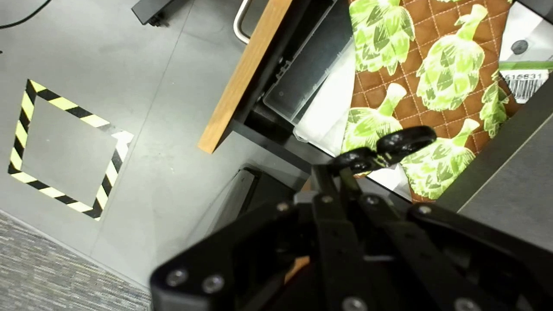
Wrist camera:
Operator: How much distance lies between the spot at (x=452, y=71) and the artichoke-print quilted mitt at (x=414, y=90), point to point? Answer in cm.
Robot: 3.9 cm
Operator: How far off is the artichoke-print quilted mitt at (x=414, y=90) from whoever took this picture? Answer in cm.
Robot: 32.6 cm
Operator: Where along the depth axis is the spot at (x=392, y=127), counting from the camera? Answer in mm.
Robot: 342 mm
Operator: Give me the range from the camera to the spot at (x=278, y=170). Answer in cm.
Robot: 124.8 cm
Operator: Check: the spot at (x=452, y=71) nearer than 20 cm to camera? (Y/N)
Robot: N
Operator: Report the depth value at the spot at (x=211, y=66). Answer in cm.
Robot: 113.2 cm
